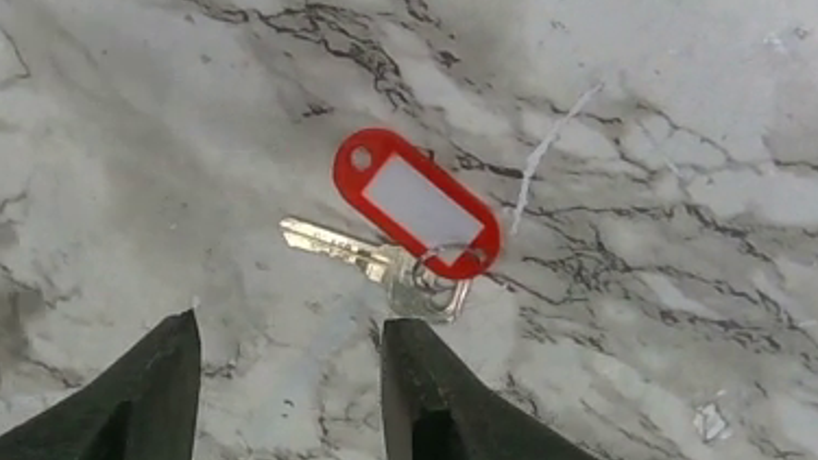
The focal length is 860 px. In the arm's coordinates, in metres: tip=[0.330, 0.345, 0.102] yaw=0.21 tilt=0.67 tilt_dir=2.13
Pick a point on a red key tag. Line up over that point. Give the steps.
Red key tag: pixel (391, 179)
Spot straight below the gripper: (378, 217)
Offset right in the image ≈ 0.003 m
Offset up in the image ≈ 0.011 m
Image right, in the arm's axes = (cos(yaw), sin(yaw)) = (cos(0.21), sin(0.21)) = (0.978, 0.208)
Image up, in the arm's axes = (-sin(yaw), cos(yaw)) = (-0.208, 0.978)
Move = offset right * image right + offset up * image up = 0.003 * (0.978, 0.208) + 0.011 * (-0.208, 0.978) = (0.001, 0.011) m
Target = tip + move = (0.330, 0.345) + (0.001, 0.011) = (0.331, 0.356) m
Distance to move = sqrt(0.001^2 + 0.011^2) = 0.011 m
Lined up before moving (within 0.02 m)? 0.011 < 0.02, so yes
